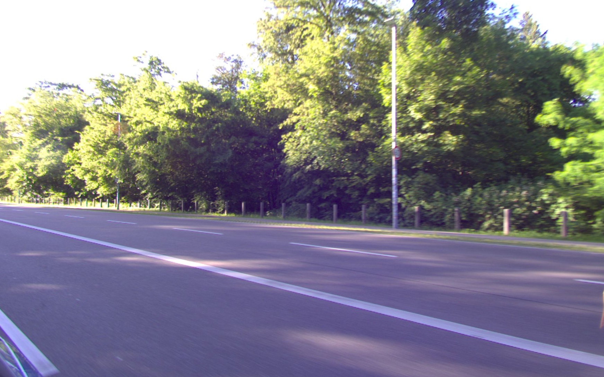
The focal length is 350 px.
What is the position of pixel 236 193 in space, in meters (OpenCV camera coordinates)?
(-4.39, 0.34, 22.98)

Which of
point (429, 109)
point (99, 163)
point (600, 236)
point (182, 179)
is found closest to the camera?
point (600, 236)

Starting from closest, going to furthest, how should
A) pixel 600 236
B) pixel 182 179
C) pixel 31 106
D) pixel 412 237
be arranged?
pixel 412 237
pixel 600 236
pixel 182 179
pixel 31 106

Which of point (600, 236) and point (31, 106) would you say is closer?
point (600, 236)

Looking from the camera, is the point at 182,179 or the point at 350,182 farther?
the point at 182,179

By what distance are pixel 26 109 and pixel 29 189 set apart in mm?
10837

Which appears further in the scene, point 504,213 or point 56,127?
point 56,127

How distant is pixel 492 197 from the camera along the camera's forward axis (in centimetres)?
1350

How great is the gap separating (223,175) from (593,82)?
18213mm

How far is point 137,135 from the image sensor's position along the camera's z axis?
2404 cm

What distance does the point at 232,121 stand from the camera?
21982 millimetres

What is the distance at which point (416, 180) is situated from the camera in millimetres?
14693

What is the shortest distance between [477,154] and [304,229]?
31.9 ft

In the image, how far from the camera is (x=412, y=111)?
15.8m

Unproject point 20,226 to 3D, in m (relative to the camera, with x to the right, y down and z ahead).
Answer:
(-12.04, 1.60, 14.30)

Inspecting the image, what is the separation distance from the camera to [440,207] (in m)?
14.2

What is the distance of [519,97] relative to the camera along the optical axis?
1985 centimetres

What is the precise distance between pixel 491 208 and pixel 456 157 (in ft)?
8.48

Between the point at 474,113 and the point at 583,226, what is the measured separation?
5411 millimetres

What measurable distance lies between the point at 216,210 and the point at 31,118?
3556cm

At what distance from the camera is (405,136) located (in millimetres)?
15367

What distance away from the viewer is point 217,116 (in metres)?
22.5

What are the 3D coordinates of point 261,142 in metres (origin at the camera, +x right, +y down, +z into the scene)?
(-2.63, -2.92, 22.38)
